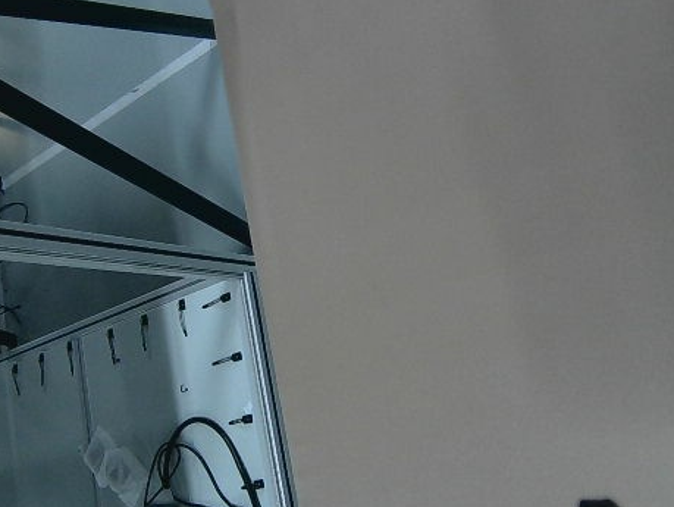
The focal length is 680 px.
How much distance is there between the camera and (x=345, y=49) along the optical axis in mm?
466

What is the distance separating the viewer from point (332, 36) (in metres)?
0.474

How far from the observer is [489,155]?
39.5 cm

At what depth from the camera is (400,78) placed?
1.437 feet

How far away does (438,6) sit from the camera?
0.427 meters

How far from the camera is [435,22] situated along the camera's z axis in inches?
16.79

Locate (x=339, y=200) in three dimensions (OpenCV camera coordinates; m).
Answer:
(0.002, -0.035, 0.458)

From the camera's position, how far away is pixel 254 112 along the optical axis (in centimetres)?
50.8

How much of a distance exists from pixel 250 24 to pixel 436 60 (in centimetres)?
16.8

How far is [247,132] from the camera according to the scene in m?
0.511

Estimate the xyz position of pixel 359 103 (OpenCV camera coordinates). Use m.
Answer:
(0.015, -0.099, 0.456)

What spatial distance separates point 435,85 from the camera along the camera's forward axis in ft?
1.383

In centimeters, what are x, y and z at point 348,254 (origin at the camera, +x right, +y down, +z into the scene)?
(0.8, 0.1, 45.0)
